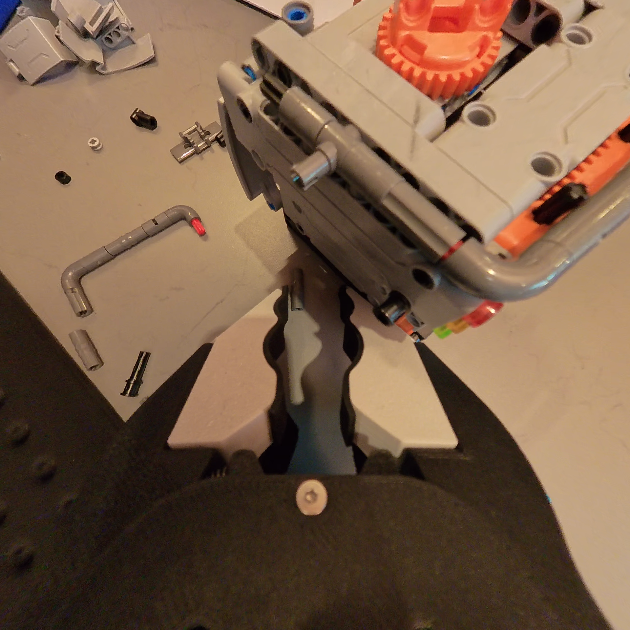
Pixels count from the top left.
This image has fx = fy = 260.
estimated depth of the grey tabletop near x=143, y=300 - 16 cm
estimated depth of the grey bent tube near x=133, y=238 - 16 cm
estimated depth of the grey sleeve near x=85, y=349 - 14 cm
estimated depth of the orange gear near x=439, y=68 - 6 cm
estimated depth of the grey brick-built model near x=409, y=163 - 5 cm
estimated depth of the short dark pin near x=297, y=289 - 15 cm
